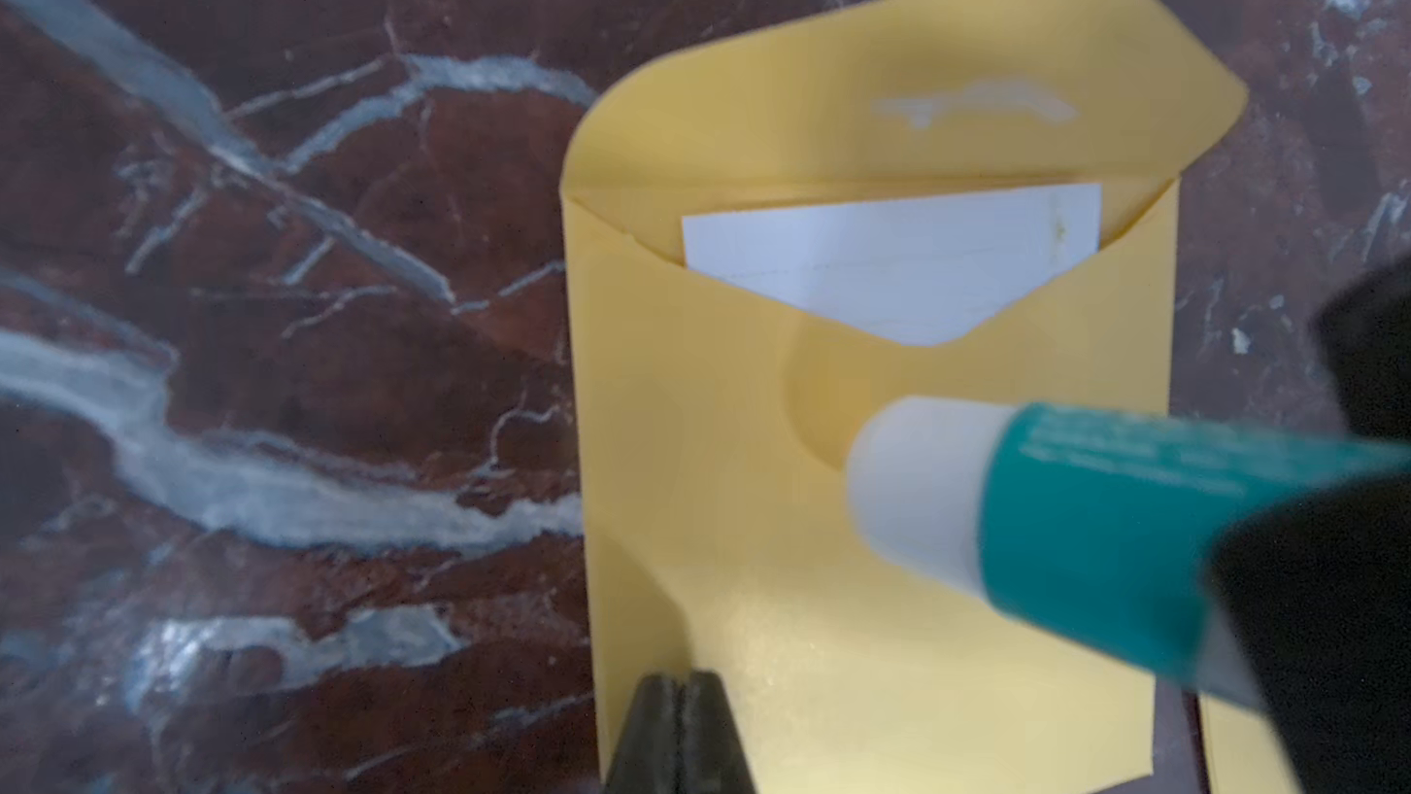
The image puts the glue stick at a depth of 0.059m.
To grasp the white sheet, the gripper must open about 0.022m.
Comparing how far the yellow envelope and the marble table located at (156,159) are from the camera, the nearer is the marble table.
